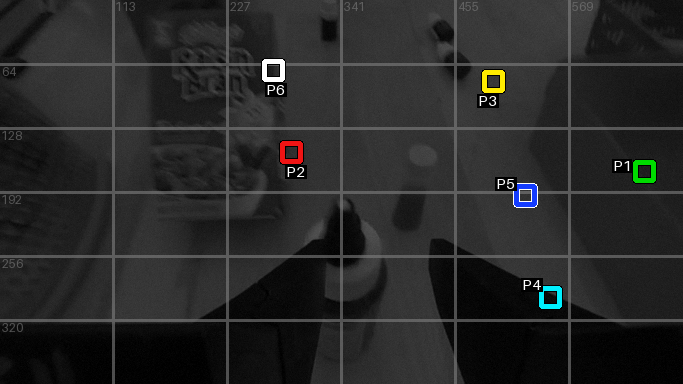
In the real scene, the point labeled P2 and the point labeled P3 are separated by 208 millimetres, point to point.
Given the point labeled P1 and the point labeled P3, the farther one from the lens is the point labeled P3.
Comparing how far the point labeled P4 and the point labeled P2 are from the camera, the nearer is the point labeled P4.
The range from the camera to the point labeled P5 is 249 millimetres.
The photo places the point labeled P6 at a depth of 202 millimetres.
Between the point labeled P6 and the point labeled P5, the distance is 194 millimetres.
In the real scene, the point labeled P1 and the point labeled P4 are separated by 275 millimetres, point to point.
